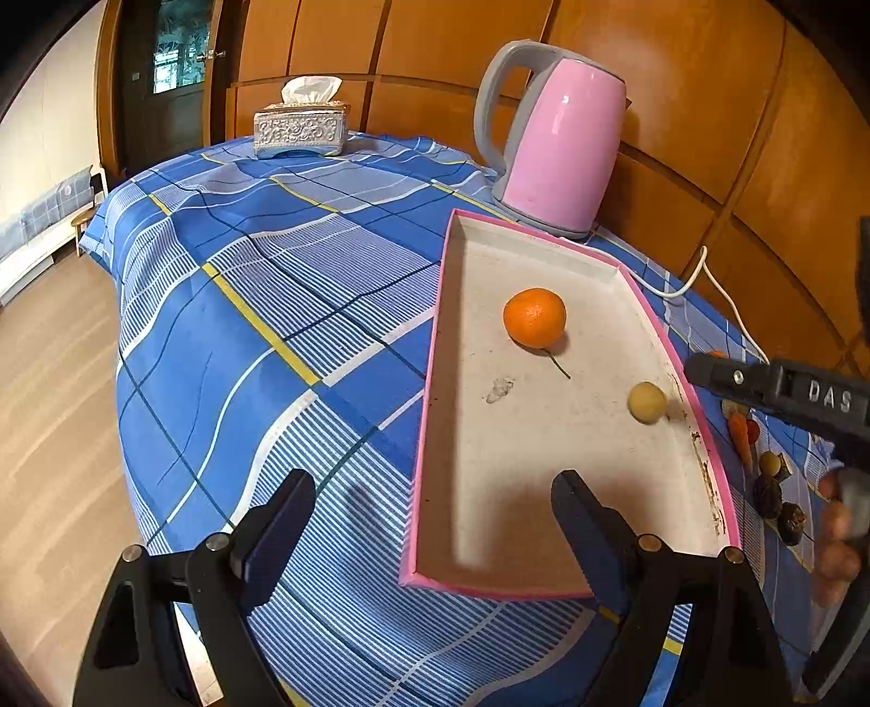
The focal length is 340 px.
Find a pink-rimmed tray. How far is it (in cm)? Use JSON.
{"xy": [505, 421], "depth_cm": 17.0}
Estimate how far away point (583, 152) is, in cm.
28.5
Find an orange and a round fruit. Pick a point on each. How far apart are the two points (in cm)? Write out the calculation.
Orange: pixel (533, 315), depth ~ 19.0 cm
Round fruit: pixel (647, 403), depth ~ 17.5 cm
Offset in the image plane ~ 9.0 cm
Depth offset = 19.0 - 17.5 = 1.5 cm
Straight-line distance = sqrt(offset in the image plane**2 + depth offset**2) = sqrt(9.0**2 + 1.5**2) = 9.1 cm
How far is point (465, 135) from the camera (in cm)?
52.7
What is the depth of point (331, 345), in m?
0.182
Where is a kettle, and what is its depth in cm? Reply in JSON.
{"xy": [554, 168], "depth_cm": 30.7}
